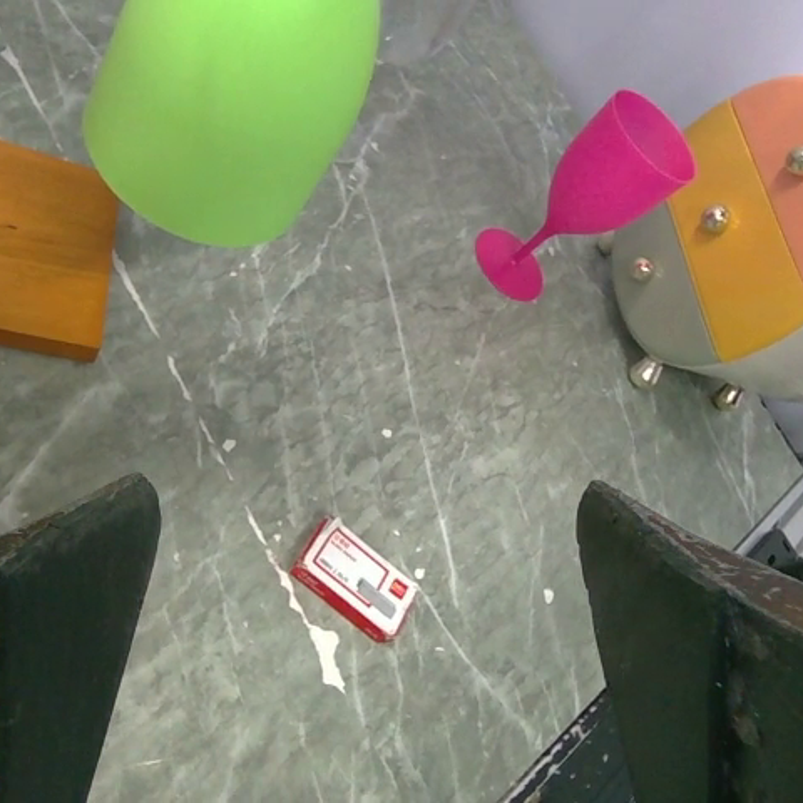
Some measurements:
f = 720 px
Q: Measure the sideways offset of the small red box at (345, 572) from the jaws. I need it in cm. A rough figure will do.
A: left: 2
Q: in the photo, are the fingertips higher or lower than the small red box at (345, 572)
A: higher
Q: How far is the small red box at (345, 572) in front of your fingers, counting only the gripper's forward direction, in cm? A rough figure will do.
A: 10
